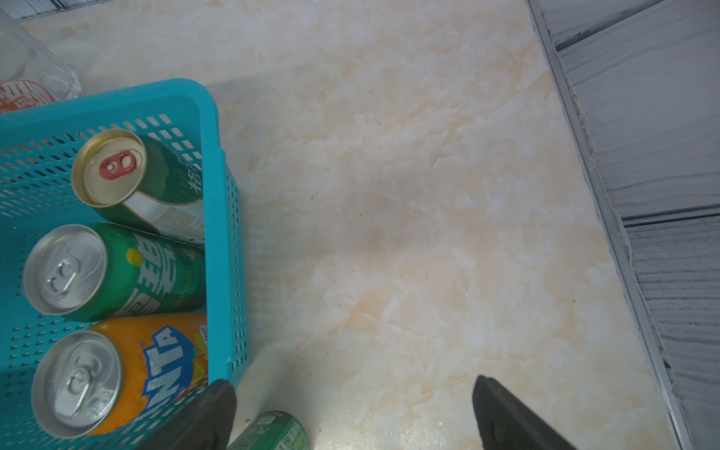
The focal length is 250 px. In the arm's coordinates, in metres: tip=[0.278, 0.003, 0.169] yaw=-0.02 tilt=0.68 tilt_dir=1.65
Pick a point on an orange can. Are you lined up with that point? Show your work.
Orange can: at (116, 371)
Going straight down, the gripper lands at: (368, 329)
Offset right in the picture ~ -0.144 m
Offset up in the picture ~ -0.012 m
Picture right, in the arm's axes = (cos(yaw), sin(yaw)) = (cos(-0.02), sin(-0.02)) = (1.000, -0.020)
Picture up, in the arm's axes = (-sin(yaw), cos(yaw)) = (0.020, 1.000)
Move = offset right * picture right + offset up * picture up = -0.144 * (1.000, -0.020) + (-0.012) * (0.020, 1.000) = (-0.144, -0.009) m
Target = tip + move = (0.278, 0.003) + (-0.144, -0.009) = (0.134, -0.006) m
Distance to move = sqrt((-0.144)**2 + (-0.009)**2) = 0.144 m
Lined up (within 0.02 m)? 0.144 >= 0.02, so no
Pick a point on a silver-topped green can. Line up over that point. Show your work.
Silver-topped green can: at (136, 180)
Going straight down, the gripper lands at: (368, 329)
Offset right in the picture ~ -0.152 m
Offset up in the picture ~ 0.099 m
Picture right, in the arm's axes = (cos(yaw), sin(yaw)) = (cos(-0.02), sin(-0.02)) = (1.000, -0.020)
Picture up, in the arm's axes = (-sin(yaw), cos(yaw)) = (0.020, 1.000)
Move = offset right * picture right + offset up * picture up = -0.152 * (1.000, -0.020) + 0.099 * (0.020, 1.000) = (-0.150, 0.102) m
Target = tip + move = (0.278, 0.003) + (-0.150, 0.102) = (0.128, 0.105) m
Distance to move = sqrt((-0.150)**2 + 0.102**2) = 0.181 m
Already lined up (within 0.02 m)? 0.181 >= 0.02, so no
